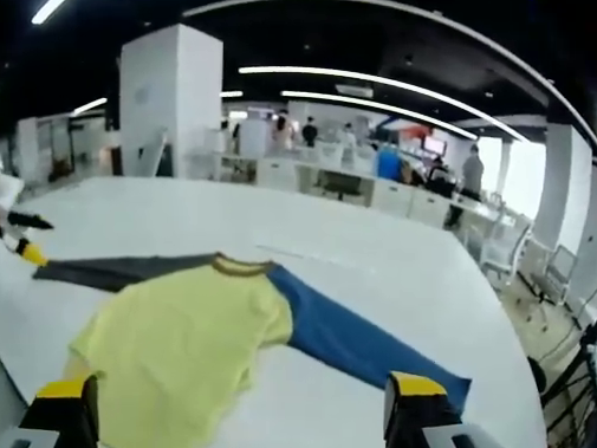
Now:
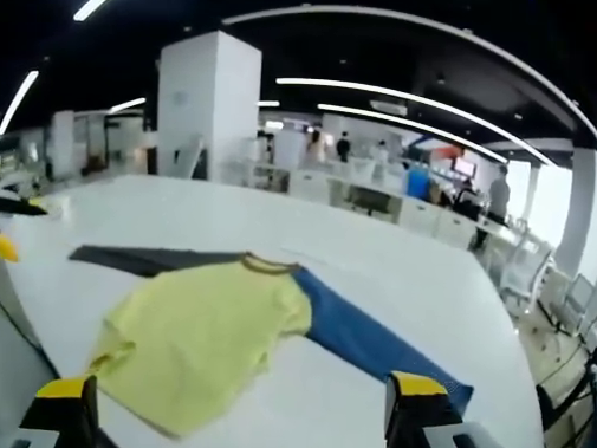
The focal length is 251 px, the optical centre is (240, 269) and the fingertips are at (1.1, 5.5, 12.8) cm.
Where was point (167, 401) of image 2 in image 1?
[148, 435]
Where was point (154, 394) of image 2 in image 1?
[132, 428]
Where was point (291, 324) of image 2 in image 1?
[272, 332]
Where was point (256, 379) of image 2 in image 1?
[240, 399]
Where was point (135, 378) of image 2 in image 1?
[110, 412]
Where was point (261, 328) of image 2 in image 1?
[240, 339]
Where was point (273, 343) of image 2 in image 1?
[254, 356]
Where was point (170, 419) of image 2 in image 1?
out of view
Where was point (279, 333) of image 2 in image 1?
[260, 344]
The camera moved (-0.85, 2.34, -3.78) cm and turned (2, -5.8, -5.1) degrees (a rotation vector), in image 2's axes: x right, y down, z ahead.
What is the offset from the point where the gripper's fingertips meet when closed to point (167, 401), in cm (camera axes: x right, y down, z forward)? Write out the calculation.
Same point in image 1: (148, 435)
Lens distortion: too large to triangulate
Estimated depth ≈ 25.9 cm
Right of the camera ≈ -8.7 cm
Down from the camera ≈ 15.7 cm
From the fingertips = (right, down, depth) − fingertips = (-8.7, 15.7, 25.9) − (1.1, 5.5, 12.8) = (-9.8, 10.2, 13.1) cm
Between the fingers? no
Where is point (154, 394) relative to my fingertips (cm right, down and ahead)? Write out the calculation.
Same point in image 1: (132, 428)
Lens distortion: too large to triangulate
Estimated depth ≈ 26.6 cm
Right of the camera ≈ -10.5 cm
Down from the camera ≈ 15.3 cm
From the fingertips = (right, down, depth) − fingertips = (-10.5, 15.3, 26.6) − (1.1, 5.5, 12.8) = (-11.6, 9.8, 13.8) cm
Between the fingers? no
